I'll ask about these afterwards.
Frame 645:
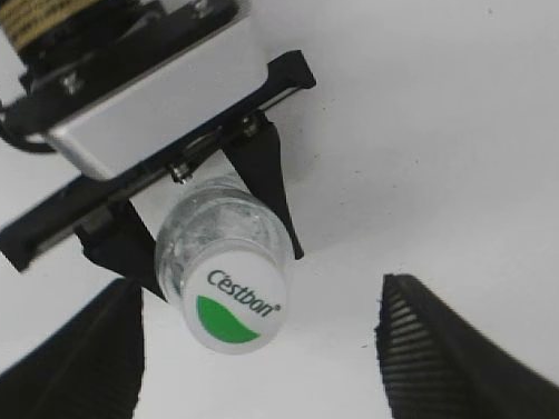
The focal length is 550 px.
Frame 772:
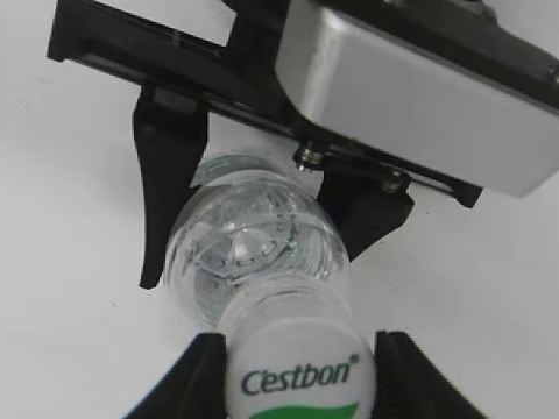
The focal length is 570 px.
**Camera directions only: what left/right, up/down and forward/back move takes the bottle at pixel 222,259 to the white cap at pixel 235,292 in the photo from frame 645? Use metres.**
0.004 right; 0.010 down; 0.001 forward

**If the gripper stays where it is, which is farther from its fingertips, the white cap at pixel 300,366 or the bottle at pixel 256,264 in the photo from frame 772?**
bottle

